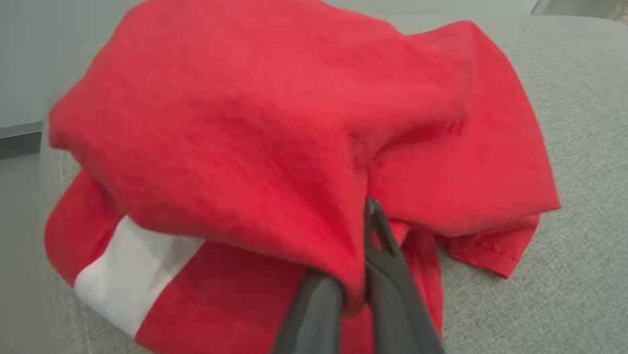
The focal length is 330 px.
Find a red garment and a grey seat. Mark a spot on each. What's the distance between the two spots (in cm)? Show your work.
Red garment: pixel (255, 110), depth ≈ 9.5 cm
Grey seat: pixel (622, 334), depth ≈ 18.1 cm
Offset in the image plane ≈ 21.2 cm
Depth offset = 18.1 − 9.5 = 8.6 cm
Distance = √(offset in the image plane² + depth offset²) = √(21.2² + 8.6²) = 22.9 cm
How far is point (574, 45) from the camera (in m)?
0.48
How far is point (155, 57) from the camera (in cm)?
11.7
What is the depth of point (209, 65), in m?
0.11
